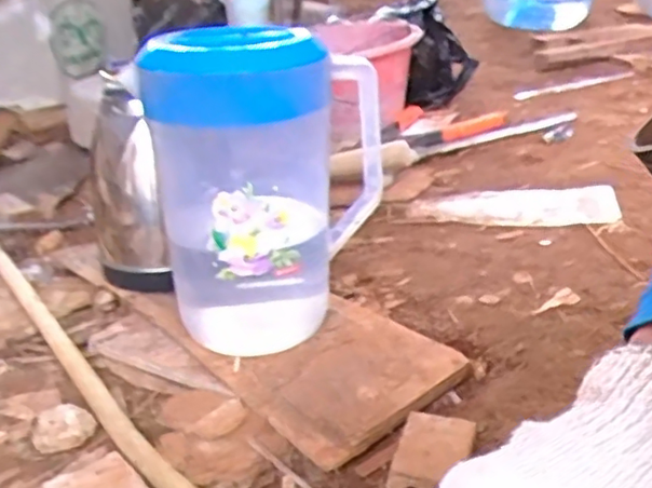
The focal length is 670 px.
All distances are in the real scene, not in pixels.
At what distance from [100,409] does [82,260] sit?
0.30 metres

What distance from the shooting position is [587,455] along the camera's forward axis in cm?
25.3

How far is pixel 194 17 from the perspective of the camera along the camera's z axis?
1.54 metres

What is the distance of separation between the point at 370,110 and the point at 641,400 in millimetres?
372

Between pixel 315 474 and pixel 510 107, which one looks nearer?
pixel 315 474

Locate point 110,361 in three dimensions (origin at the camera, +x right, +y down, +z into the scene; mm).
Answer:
(-202, 110, 630)

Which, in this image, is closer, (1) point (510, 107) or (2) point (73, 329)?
(2) point (73, 329)

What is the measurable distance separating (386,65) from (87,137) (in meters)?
0.51

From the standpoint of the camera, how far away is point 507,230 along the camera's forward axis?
0.77m

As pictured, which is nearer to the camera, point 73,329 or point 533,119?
point 73,329

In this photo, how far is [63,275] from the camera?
0.81 meters

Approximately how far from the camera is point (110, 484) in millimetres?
484

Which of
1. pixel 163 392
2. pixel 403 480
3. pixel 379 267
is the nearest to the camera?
pixel 403 480

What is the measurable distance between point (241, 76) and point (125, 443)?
0.29 meters

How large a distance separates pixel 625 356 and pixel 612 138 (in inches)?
28.86

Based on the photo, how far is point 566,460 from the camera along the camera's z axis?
0.25 metres

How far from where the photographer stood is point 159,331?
651 mm

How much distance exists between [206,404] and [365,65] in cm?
31.0

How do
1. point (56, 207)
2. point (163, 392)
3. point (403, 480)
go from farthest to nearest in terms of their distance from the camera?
point (56, 207), point (163, 392), point (403, 480)

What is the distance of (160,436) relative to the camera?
1.779 ft

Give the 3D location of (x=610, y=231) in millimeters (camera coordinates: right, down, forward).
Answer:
(311, -14, 736)

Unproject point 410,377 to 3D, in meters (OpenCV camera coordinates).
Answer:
(0.070, 0.110, 0.554)

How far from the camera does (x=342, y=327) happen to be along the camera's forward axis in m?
0.64
